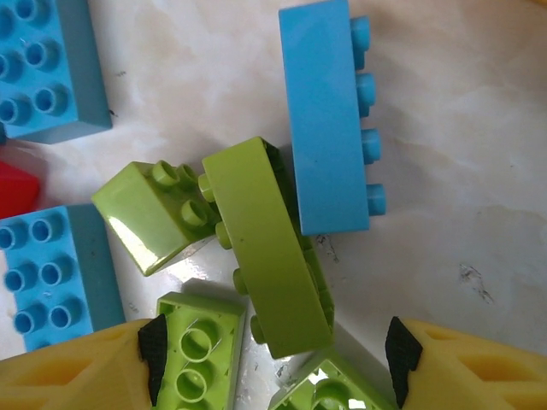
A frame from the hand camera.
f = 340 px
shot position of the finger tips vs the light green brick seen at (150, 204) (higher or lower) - lower
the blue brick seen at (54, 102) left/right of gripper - left
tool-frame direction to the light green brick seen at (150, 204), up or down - up
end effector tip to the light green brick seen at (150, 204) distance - 5.4 centimeters
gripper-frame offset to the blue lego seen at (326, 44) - 1.4 centimeters to the right / 7.3 centimeters up / 3.2 centimeters forward
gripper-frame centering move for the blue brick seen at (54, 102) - 7.7 centimeters to the left / 5.5 centimeters up
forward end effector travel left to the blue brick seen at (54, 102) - 5.2 centimeters
